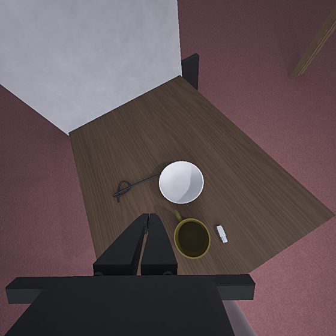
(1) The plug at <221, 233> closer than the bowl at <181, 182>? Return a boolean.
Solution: true
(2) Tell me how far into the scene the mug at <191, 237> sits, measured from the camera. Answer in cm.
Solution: 37.0
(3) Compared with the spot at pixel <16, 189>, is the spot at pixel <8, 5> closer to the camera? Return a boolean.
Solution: true
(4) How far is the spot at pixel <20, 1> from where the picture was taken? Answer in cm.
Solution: 33.1
